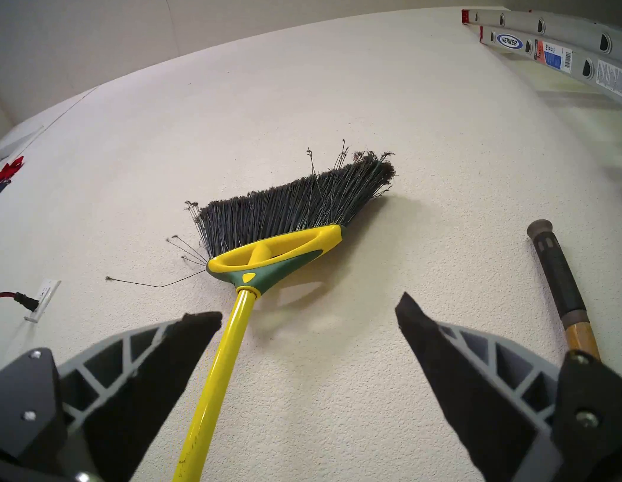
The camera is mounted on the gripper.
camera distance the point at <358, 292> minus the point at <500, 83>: -14 inches.
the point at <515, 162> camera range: 22 inches.
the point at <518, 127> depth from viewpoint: 25 inches.
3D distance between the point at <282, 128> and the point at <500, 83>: 27 inches.
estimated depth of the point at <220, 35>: 74 inches.
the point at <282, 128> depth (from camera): 34 inches.
